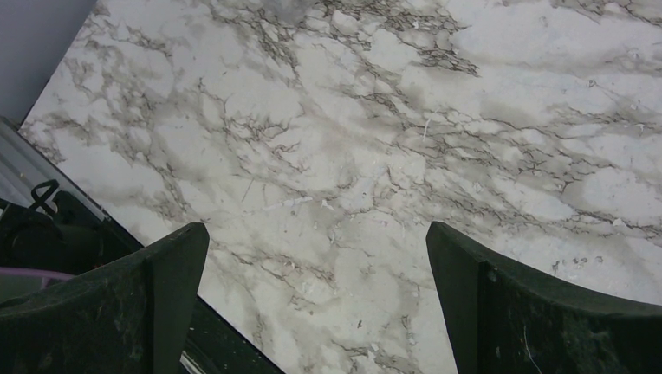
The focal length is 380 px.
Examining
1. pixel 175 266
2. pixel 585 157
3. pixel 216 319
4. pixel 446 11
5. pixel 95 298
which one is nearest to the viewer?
pixel 95 298

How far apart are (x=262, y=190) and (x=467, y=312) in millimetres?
357

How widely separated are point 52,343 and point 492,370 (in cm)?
9.4

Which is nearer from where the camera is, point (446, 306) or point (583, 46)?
point (446, 306)

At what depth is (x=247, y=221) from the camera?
442mm

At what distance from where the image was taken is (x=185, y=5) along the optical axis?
0.515m

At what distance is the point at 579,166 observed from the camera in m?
0.350

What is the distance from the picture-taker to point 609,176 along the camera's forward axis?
342 mm

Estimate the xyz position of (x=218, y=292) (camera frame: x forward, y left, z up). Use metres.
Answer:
(0.440, 0.131, -0.123)

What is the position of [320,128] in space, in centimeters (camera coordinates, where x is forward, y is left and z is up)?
(43.1, 1.3, 6.7)

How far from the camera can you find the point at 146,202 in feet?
1.601

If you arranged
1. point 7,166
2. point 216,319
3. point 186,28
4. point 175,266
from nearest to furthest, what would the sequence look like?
point 175,266, point 216,319, point 186,28, point 7,166

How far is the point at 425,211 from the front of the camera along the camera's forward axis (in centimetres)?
38.5

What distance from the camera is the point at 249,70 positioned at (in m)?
0.470

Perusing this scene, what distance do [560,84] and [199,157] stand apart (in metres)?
0.411

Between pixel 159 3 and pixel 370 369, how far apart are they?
551 mm

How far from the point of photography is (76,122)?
543 millimetres

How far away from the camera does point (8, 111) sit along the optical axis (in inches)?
23.32

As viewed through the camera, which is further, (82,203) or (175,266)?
(82,203)

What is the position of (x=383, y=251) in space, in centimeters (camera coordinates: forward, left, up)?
(39.2, -5.4, -6.7)

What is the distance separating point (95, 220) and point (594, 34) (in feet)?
2.057

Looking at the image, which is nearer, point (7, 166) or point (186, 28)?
point (186, 28)

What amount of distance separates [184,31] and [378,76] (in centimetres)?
28.3
